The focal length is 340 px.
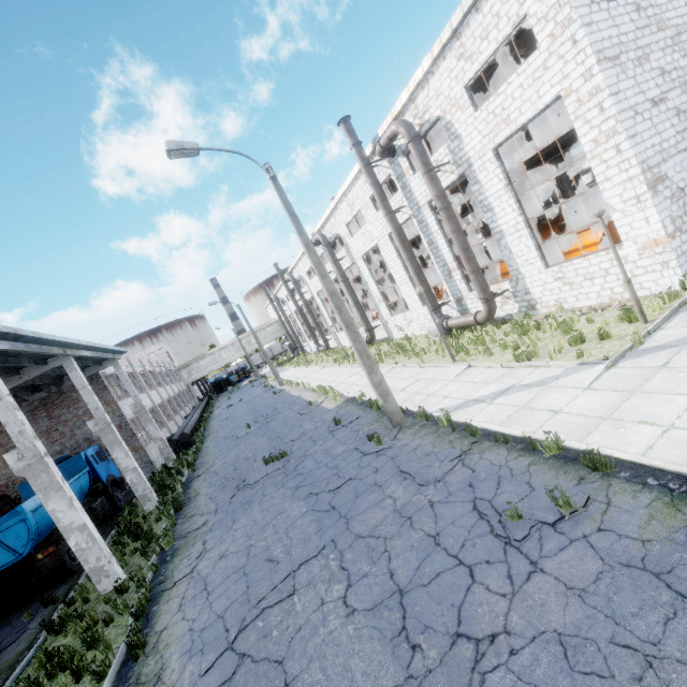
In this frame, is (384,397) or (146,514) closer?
(384,397)

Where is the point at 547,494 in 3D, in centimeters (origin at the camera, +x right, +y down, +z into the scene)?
(303, 223, 508)

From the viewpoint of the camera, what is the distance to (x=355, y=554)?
6434mm

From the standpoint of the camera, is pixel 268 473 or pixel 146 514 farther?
pixel 146 514

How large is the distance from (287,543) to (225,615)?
172cm

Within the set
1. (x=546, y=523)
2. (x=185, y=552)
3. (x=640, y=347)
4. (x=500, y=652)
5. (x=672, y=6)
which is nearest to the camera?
(x=500, y=652)

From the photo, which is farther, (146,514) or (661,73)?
(146,514)

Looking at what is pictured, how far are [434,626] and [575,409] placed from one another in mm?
5245

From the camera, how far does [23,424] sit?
9.61 metres

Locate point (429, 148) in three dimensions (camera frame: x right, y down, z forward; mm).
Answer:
(5998, -13524, 23844)

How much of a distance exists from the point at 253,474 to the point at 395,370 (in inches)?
335

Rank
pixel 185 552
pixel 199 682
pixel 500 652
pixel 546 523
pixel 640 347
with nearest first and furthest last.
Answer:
pixel 500 652 < pixel 546 523 < pixel 199 682 < pixel 640 347 < pixel 185 552

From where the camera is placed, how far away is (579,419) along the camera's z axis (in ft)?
22.9

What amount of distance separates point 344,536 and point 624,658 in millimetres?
4766

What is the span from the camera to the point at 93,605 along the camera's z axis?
31.5 feet

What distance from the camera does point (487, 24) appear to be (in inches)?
446

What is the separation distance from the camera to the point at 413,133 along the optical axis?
14.8m

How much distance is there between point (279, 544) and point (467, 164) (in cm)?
1537

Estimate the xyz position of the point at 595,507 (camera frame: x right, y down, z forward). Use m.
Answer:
(3.62, 2.35, 4.94)

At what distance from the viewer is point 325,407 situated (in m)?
17.8

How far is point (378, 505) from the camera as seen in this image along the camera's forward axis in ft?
24.8

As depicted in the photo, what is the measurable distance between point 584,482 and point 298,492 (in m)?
7.21

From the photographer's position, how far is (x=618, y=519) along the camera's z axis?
4609mm
